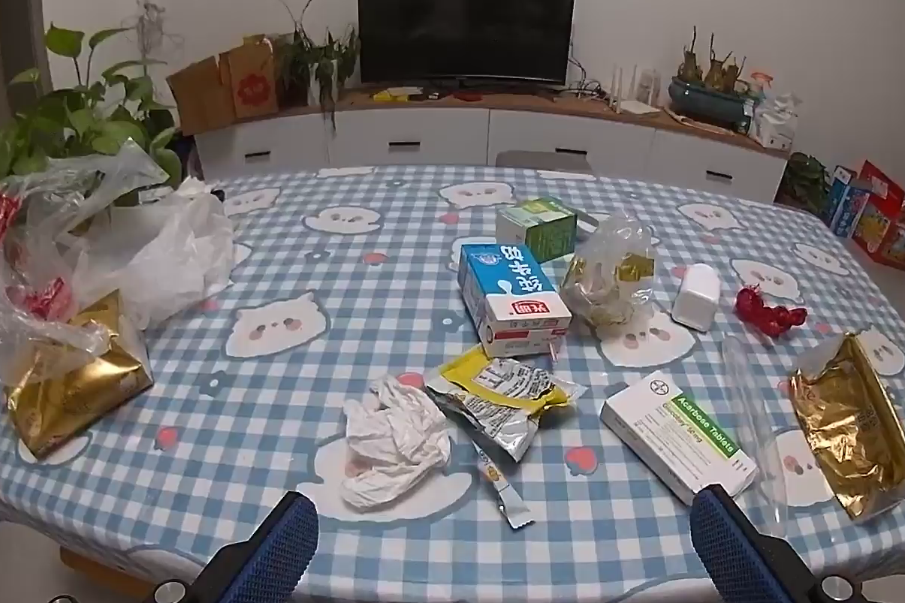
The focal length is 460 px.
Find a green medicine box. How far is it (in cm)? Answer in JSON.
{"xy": [542, 224], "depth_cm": 44.9}
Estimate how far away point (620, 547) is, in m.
0.274
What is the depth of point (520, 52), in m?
1.314
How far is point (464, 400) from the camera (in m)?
0.329
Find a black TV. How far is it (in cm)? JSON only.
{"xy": [429, 24], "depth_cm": 122.2}
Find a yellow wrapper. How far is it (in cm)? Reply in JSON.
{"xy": [855, 434], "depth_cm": 31.4}
